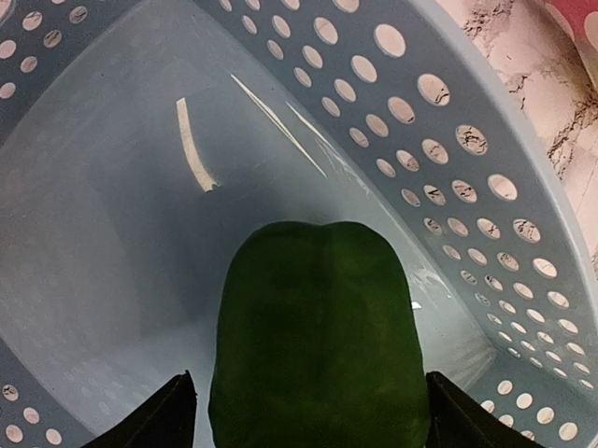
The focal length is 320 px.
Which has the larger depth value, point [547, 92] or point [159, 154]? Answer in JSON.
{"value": "point [547, 92]"}
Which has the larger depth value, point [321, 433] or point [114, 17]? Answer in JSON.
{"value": "point [114, 17]"}
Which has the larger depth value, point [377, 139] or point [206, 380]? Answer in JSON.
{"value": "point [206, 380]"}
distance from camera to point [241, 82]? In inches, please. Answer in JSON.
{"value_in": 4.7}
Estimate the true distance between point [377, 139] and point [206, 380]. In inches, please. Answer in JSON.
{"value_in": 4.9}
